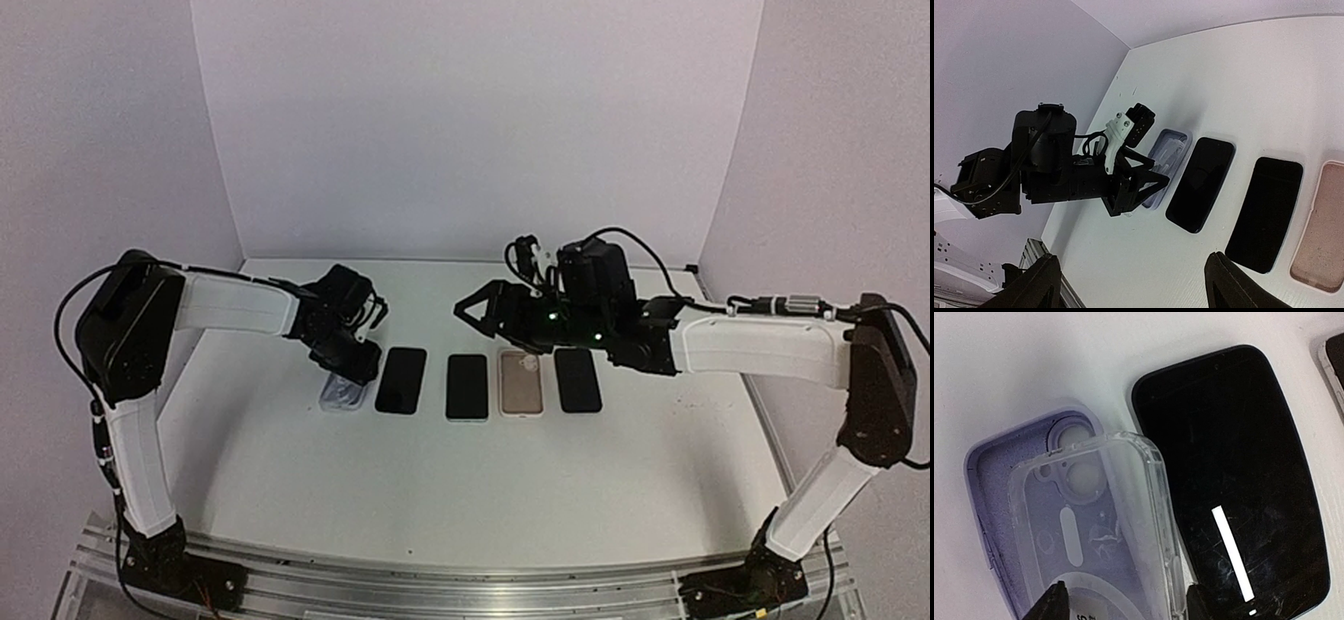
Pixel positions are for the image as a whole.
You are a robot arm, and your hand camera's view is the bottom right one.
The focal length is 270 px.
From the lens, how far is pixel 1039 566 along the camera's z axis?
0.12 m

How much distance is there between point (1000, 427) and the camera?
0.13 meters

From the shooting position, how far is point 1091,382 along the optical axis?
0.410 feet

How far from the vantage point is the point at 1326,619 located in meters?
0.12

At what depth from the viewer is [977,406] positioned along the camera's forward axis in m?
0.13

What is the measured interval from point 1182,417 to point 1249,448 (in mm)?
35

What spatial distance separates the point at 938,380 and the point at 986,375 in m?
0.04

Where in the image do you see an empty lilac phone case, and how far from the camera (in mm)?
(997, 482), 121 mm

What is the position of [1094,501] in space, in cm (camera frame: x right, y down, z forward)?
(-2.0, 1.6, 11.6)

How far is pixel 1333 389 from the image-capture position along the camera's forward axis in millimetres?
119

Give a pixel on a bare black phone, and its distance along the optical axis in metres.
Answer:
[1231, 482], 0.117 metres

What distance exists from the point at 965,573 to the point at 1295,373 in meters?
0.22

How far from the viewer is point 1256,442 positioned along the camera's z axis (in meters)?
0.12

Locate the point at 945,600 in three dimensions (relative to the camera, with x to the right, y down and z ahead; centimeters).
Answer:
(-12.3, 8.8, 12.4)

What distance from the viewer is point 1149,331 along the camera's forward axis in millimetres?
125

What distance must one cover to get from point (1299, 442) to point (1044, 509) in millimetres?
128
